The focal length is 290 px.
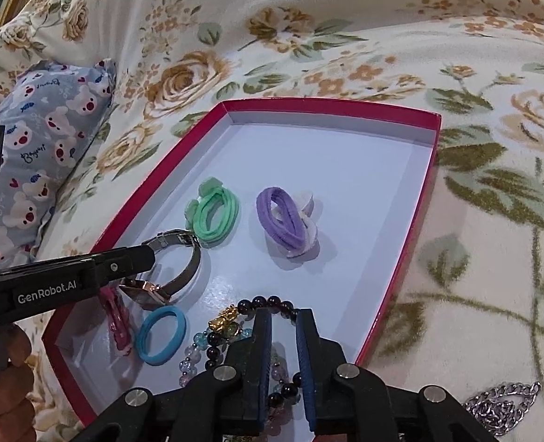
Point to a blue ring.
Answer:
[159,334]

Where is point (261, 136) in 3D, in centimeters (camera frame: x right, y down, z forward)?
(-1.0, -7.9, 26.0)

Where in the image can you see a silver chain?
(499,400)

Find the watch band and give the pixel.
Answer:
[182, 267]

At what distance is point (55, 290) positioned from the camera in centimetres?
10.5

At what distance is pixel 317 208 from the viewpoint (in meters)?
0.186

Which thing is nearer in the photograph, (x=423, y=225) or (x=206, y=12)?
(x=423, y=225)

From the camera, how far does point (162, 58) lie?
0.439 meters

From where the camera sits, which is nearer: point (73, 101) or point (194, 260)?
point (194, 260)

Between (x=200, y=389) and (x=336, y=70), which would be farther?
(x=336, y=70)

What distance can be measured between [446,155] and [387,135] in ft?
0.159

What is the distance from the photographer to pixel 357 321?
0.132 meters

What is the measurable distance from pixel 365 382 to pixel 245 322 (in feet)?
0.302

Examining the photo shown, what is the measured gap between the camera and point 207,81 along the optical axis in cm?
42.3

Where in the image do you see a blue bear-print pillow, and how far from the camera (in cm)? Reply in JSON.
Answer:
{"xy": [47, 146], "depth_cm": 43.3}

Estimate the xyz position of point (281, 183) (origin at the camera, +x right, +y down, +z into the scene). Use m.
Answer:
(0.007, -0.028, 0.212)

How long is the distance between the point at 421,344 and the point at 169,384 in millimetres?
141

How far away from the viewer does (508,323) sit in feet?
0.320

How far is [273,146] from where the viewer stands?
24.3cm

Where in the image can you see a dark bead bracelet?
(271, 303)

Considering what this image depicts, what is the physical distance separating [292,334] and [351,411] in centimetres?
7.8

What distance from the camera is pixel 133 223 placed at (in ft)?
0.759
